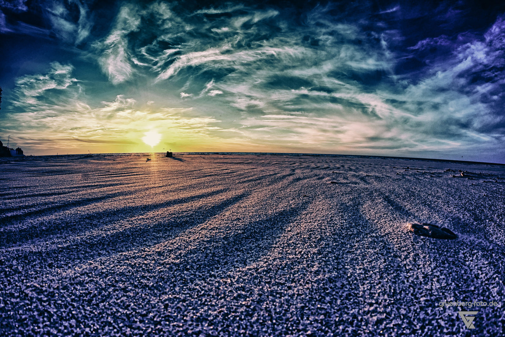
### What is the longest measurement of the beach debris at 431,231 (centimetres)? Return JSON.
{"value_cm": 6.5}

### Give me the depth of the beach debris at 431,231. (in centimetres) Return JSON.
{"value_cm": 30.7}

